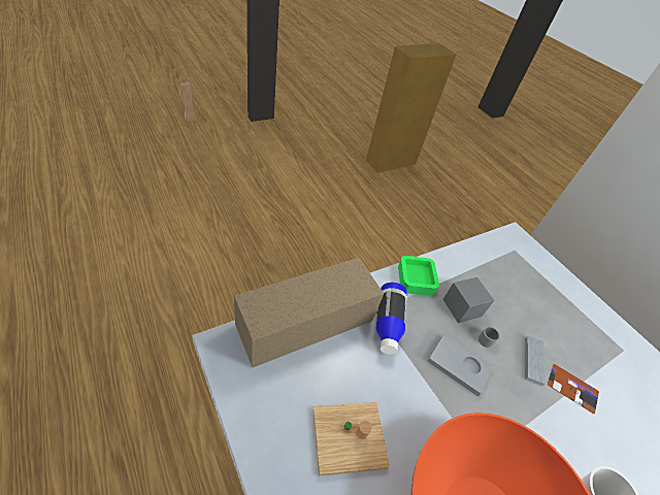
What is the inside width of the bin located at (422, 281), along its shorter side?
58 mm
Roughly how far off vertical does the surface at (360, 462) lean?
90 deg
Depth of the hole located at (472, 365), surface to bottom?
7 mm
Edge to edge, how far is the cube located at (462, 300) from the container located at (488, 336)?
34 mm
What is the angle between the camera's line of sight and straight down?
43 deg
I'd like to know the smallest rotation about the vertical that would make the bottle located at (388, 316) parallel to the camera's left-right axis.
80 deg
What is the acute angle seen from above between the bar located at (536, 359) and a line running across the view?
70 deg
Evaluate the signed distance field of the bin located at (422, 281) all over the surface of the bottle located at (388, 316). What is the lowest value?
24 mm
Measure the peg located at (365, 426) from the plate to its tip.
27 mm
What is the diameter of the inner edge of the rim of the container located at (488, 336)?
27 mm
